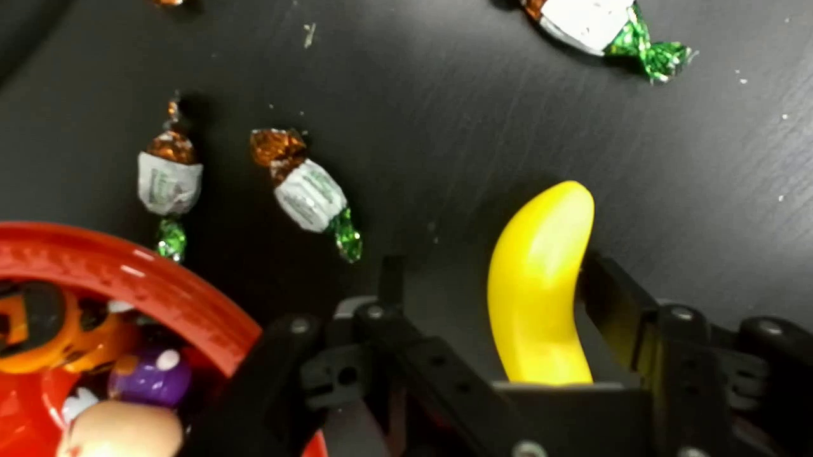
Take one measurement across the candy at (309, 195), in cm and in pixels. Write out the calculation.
True size ≈ 5.8 cm
Edges: (258, 129), (358, 258)
Apparent size = √((358 - 258)² + (258 - 129)²) = 163 px
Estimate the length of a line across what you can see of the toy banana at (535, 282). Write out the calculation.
True size ≈ 2.9 cm
Edges: (488, 282), (575, 283)
Apparent size = √((575 - 488)² + (283 - 282)²) = 87 px
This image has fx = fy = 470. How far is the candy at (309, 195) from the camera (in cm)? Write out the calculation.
Depth = focal length × true size / apparent size = 470 × 5.8 / 163 = 16.7 cm
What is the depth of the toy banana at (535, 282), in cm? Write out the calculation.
Depth = focal length × true size / apparent size = 470 × 2.9 / 87 = 15.7 cm
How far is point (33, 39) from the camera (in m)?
0.170
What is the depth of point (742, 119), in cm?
14.8
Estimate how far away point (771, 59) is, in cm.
14.2
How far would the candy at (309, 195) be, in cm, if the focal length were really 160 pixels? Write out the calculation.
Depth = focal length × true size / apparent size = 160 × 5.8 / 163 = 5.7 cm
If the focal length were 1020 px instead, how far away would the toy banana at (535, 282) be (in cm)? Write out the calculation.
Depth = focal length × true size / apparent size = 1020 × 2.9 / 87 = 34.0 cm
